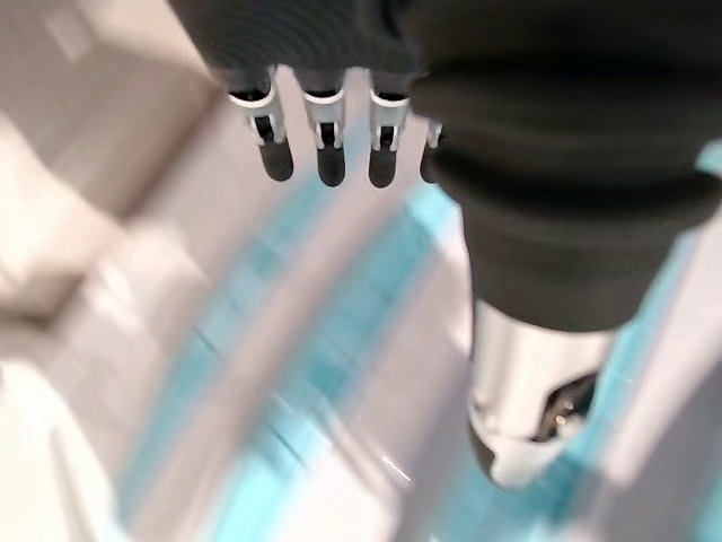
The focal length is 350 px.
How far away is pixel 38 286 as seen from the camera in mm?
468
